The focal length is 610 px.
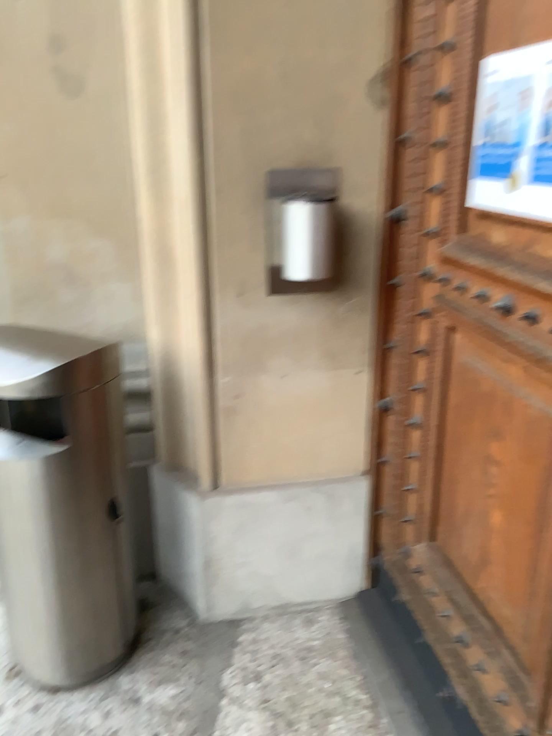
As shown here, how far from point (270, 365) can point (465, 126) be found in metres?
0.86

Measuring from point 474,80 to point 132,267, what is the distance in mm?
1214

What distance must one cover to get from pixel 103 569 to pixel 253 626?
0.59m

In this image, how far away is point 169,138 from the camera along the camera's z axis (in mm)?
1720

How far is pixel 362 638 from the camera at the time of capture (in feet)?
6.49

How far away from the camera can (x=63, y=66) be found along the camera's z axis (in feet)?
6.00

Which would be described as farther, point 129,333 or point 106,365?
point 129,333

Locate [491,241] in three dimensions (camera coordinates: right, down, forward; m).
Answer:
(0.45, -0.24, 1.26)

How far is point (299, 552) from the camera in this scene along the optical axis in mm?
2078

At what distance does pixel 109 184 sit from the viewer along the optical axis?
6.42 ft

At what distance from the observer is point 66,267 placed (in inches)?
79.3

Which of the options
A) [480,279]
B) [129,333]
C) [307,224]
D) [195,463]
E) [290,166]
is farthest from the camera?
[129,333]

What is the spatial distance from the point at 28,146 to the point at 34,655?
1547 mm

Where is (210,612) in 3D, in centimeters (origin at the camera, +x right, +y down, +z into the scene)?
(-22, 86, 208)

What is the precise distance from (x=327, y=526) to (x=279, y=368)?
59cm

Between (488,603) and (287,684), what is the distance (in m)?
0.78

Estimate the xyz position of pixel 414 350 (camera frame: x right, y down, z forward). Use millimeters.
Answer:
(372, -24, 1632)

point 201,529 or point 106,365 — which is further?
point 201,529

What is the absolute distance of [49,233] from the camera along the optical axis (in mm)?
1971

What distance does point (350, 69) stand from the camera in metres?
1.64

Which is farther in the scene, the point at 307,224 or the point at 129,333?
the point at 129,333

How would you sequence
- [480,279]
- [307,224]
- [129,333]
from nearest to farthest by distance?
[480,279], [307,224], [129,333]

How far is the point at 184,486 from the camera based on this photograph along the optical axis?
2031 millimetres
